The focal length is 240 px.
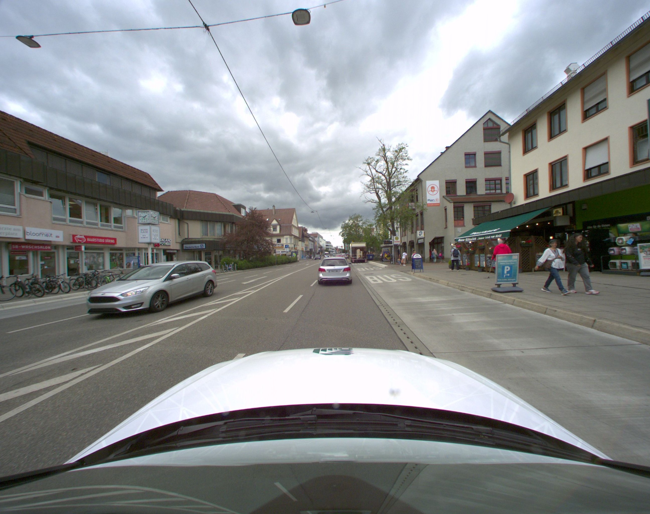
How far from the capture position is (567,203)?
12.9m

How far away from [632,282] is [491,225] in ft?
28.3

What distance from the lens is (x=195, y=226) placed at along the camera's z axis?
112 feet

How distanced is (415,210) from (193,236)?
30.6 meters

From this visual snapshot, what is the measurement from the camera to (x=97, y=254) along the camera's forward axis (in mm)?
23102

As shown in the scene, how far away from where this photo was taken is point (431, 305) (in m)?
6.89

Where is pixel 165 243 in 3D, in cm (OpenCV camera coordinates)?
(-1958, -142, 2897)

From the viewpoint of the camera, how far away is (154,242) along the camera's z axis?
61.0 ft

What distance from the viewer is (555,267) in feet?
22.7

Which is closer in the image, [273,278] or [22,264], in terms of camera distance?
[273,278]

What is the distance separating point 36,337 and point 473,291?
1149 centimetres

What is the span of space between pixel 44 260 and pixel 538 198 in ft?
113

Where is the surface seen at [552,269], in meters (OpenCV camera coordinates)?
(6.33, 0.38, 6.90)

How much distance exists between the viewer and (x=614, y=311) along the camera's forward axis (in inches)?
184

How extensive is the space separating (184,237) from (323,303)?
106 feet

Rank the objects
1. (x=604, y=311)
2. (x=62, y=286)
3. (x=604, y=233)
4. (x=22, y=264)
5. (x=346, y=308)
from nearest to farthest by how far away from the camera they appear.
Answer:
1. (x=604, y=311)
2. (x=346, y=308)
3. (x=604, y=233)
4. (x=62, y=286)
5. (x=22, y=264)

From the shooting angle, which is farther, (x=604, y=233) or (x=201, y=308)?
(x=604, y=233)

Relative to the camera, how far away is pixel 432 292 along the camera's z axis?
8.82 m

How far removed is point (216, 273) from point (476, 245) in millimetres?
14702

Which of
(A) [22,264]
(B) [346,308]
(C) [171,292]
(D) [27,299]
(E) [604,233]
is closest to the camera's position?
(B) [346,308]

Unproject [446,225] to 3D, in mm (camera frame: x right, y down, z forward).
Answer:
(13732, -3509, 28585)

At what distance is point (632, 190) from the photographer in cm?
1035

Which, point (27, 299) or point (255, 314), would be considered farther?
point (27, 299)
